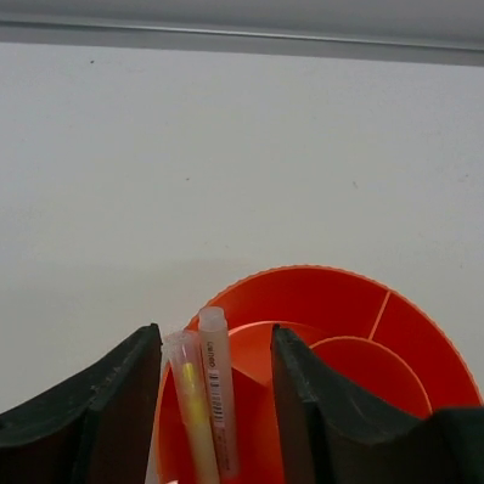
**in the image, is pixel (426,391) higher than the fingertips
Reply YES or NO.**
NO

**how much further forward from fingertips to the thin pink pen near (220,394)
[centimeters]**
0.7cm

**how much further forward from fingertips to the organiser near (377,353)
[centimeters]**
1.9cm

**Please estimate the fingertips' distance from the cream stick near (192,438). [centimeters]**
6.7cm

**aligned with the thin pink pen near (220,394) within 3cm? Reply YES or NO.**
NO

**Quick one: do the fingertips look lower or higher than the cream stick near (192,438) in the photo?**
Higher

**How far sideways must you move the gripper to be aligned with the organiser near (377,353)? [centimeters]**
Right 6.4cm

